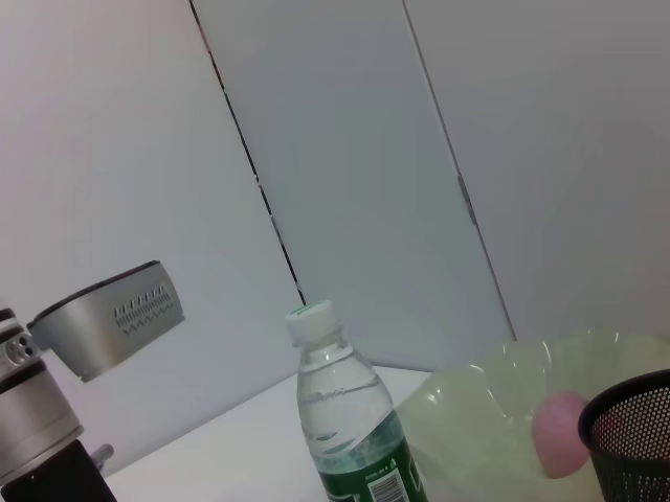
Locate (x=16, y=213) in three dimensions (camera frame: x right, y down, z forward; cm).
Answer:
(-38.9, -4.6, 76.3)

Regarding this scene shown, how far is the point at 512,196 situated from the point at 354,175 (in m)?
0.22

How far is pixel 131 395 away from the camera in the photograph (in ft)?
2.69

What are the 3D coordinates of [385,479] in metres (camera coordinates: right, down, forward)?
(0.026, 0.136, 0.381)

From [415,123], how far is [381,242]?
0.17 meters

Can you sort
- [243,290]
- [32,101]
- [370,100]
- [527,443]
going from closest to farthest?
[527,443] → [370,100] → [32,101] → [243,290]

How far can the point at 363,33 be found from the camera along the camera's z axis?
61.9cm

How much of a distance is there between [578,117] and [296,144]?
1.328 ft

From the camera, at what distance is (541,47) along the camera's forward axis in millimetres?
468

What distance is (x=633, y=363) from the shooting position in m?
0.47

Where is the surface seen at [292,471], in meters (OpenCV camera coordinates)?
(-0.048, 0.211, 0.612)

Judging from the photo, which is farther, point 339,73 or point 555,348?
point 339,73

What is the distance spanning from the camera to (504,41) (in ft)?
1.62

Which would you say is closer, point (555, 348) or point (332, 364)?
point (332, 364)

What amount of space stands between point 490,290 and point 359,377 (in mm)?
258

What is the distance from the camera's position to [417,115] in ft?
1.97

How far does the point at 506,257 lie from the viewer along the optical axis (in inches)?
22.70

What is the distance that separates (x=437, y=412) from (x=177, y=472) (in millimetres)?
346

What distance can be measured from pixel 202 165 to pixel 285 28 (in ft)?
0.80

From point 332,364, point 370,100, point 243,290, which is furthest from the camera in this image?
point 243,290

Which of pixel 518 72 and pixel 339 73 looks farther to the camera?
pixel 339 73

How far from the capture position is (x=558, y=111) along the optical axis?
47.7cm

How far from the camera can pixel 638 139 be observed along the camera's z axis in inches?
17.14
